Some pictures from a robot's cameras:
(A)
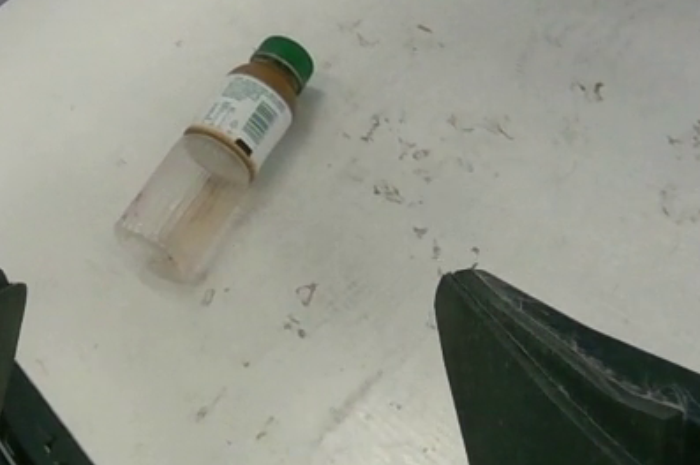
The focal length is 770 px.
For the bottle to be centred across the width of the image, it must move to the right.
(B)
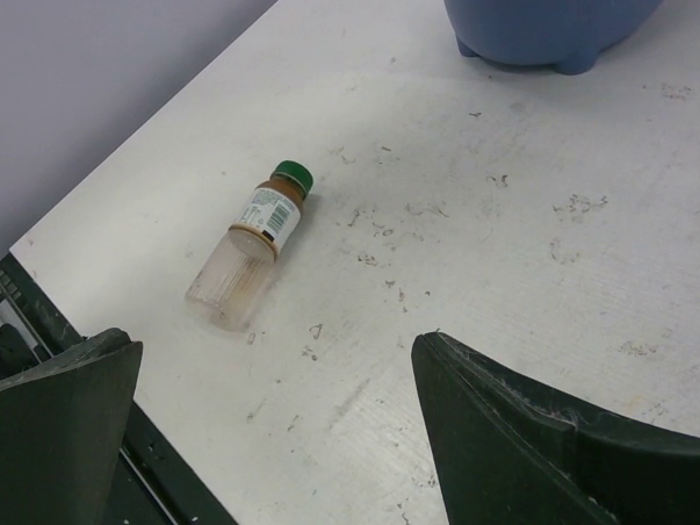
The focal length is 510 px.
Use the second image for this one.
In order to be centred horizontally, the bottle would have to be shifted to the right.
